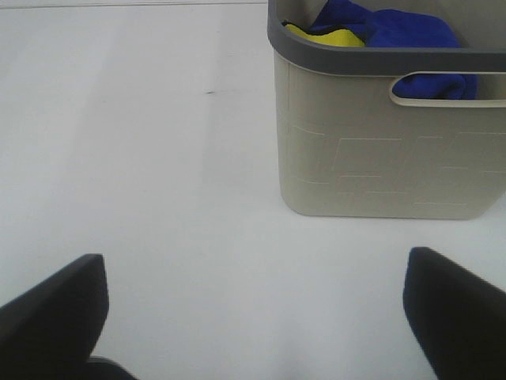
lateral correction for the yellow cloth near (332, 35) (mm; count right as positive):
103
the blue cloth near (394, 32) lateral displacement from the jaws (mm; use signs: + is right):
168
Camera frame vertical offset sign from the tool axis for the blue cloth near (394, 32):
up
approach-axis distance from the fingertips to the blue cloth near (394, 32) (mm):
375
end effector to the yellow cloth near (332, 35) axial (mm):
402
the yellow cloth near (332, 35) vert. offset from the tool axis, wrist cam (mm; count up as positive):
60
